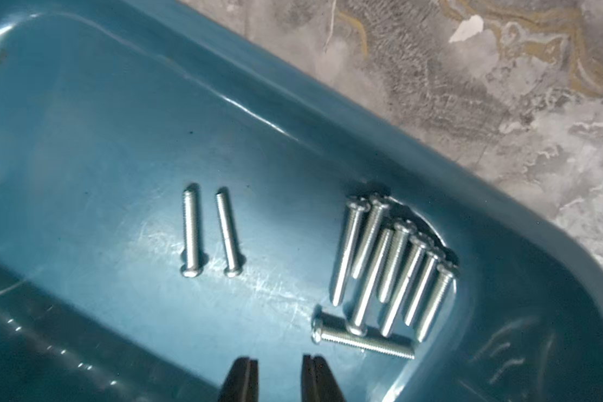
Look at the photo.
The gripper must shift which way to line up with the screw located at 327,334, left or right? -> Right.
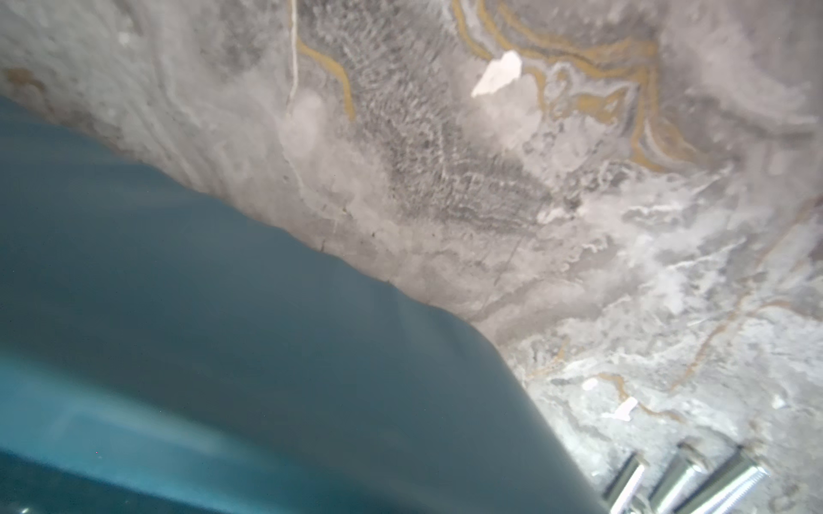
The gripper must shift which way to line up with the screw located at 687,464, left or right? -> Right.
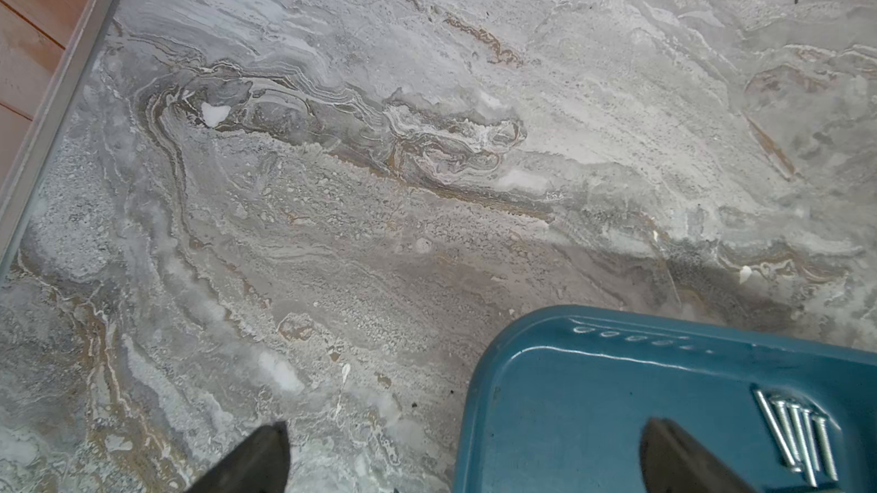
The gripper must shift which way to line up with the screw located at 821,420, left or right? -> Right.
